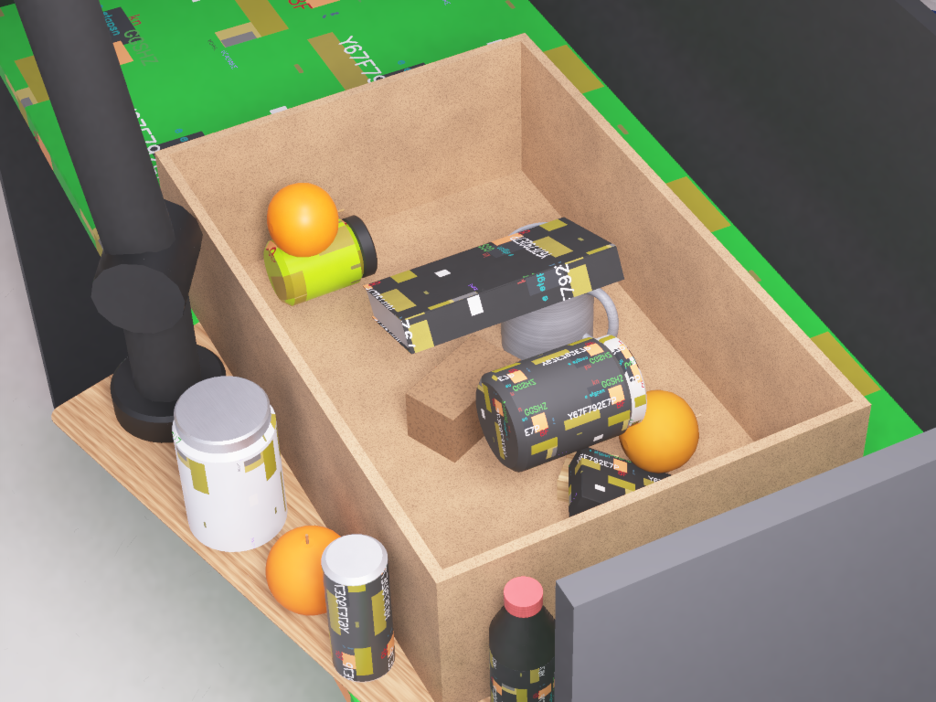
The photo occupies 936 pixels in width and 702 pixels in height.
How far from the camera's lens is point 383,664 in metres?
1.687

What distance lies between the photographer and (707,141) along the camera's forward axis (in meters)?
2.306

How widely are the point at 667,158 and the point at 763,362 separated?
44.1 centimetres

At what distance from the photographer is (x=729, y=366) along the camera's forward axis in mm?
1872

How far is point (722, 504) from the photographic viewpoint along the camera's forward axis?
1667 mm

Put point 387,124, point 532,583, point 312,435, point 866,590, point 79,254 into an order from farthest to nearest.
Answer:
point 79,254, point 387,124, point 312,435, point 532,583, point 866,590

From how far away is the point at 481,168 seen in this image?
2143 mm

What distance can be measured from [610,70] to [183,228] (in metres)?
0.830

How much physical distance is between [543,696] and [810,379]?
1.187 ft

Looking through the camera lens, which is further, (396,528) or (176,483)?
(176,483)

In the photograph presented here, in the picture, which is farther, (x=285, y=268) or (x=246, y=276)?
(x=285, y=268)

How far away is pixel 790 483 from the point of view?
1695mm

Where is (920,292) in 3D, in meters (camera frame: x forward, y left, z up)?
(1.989, -0.441, 0.057)

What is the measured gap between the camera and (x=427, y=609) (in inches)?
63.05

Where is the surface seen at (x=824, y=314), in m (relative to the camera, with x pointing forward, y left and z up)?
(2.186, -0.381, 0.039)

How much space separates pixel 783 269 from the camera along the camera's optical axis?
2237 mm

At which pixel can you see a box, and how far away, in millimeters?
[452, 398], 1847 millimeters

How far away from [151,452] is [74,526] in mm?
880
